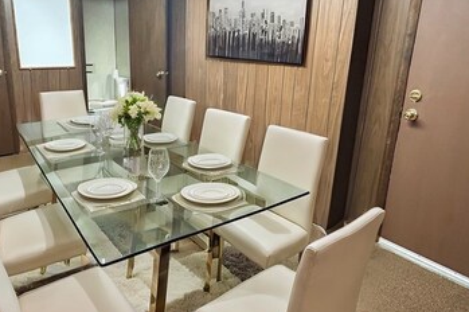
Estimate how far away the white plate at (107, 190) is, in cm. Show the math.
Opposite edges: (77, 190), (137, 187)
True span ~ 26.1 cm
Apparent span = sqrt((137 - 77)**2 + (190 - 187)**2) = 60 px
Focal length ~ 350 px
Distance from the camera = focal length * true span / apparent span = 350 * 26.1 / 60 = 152.2 cm
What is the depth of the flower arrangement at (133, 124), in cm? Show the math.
Opposite edges: (155, 101), (126, 148)
True span ~ 28.7 cm
Apparent span = sqrt((155 - 126)**2 + (148 - 101)**2) = 55 px
Distance from the camera = focal length * true span / apparent span = 350 * 28.7 / 55 = 182.6 cm
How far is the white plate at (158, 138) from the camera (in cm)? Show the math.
Opposite edges: (143, 137), (177, 138)
True span ~ 22.6 cm
Apparent span = sqrt((177 - 143)**2 + (138 - 137)**2) = 34 px
Distance from the camera = focal length * true span / apparent span = 350 * 22.6 / 34 = 232.6 cm
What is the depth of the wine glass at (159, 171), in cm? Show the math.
Opposite edges: (158, 147), (158, 202)
True span ~ 24.6 cm
Apparent span = 202 - 147 = 55 px
Distance from the camera = focal length * true span / apparent span = 350 * 24.6 / 55 = 156.5 cm
